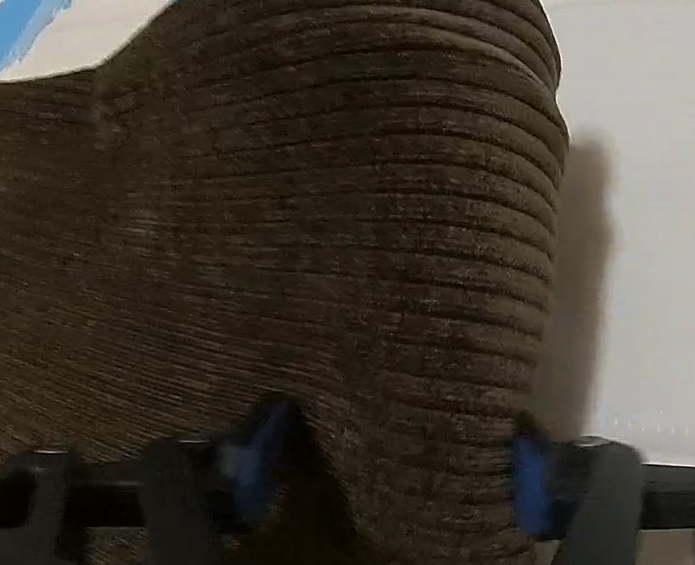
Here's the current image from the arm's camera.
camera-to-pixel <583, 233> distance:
203 millimetres
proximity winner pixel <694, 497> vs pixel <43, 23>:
Pixel <694, 497>
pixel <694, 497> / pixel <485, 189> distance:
71 millimetres
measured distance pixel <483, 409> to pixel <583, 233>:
106 millimetres
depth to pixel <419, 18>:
126 millimetres
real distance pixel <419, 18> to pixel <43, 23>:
505 millimetres
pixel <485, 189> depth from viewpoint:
124 millimetres
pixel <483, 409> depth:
119 millimetres
